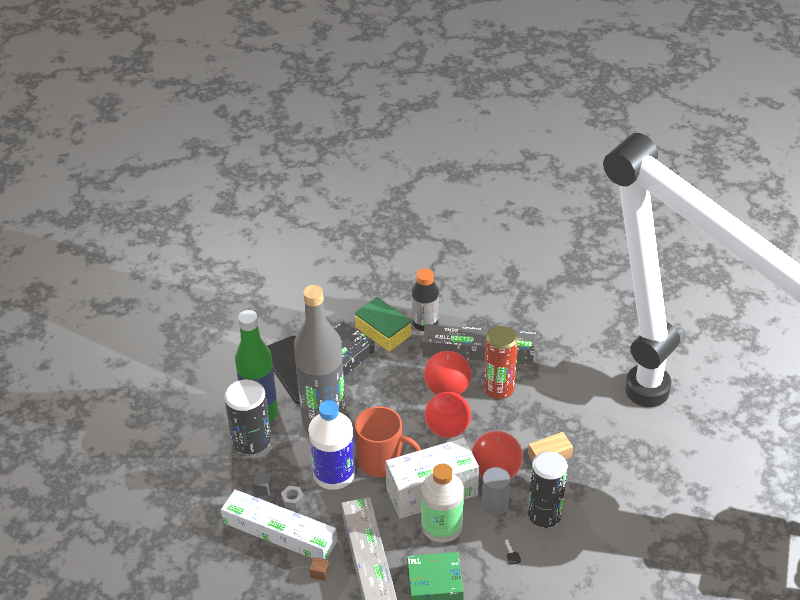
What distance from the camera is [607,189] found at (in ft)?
8.72

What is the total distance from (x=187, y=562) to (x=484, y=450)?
1.626 feet

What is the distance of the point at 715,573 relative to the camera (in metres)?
2.02

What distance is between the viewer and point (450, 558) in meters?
2.01

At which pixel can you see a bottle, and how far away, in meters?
[318, 359], 2.088 meters

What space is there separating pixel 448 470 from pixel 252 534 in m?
0.34

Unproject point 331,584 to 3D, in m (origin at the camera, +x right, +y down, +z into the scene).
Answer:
(-0.104, 0.433, 2.012)

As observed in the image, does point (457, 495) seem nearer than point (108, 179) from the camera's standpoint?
Yes

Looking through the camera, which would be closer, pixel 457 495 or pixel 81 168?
pixel 457 495

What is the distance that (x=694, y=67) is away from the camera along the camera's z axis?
2.95 metres

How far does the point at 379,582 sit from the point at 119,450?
0.52m

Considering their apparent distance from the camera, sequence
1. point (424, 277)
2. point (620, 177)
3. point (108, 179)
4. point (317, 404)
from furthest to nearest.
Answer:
point (108, 179)
point (424, 277)
point (317, 404)
point (620, 177)

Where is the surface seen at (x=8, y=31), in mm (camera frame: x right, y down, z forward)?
(-917, -629, 3095)

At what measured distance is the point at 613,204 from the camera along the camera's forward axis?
8.616 ft

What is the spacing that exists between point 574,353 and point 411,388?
11.81 inches

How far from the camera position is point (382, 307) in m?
2.38

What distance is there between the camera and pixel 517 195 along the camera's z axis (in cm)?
265.0

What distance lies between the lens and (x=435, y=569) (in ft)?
6.55

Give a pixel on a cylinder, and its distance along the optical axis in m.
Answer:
(495, 491), 2.054 m
